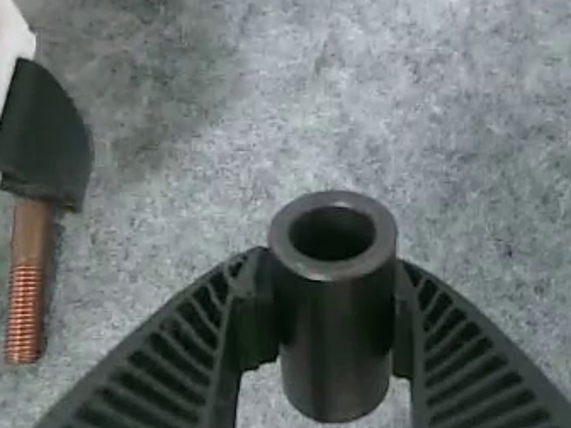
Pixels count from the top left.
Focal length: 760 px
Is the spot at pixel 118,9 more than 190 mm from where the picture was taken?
yes
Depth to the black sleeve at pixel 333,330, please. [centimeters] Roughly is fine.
12 cm
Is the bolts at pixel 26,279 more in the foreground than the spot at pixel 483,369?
no
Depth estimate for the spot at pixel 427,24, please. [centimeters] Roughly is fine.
24 cm
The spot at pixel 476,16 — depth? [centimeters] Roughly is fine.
24 cm
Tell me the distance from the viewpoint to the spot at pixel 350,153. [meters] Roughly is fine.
0.23 m
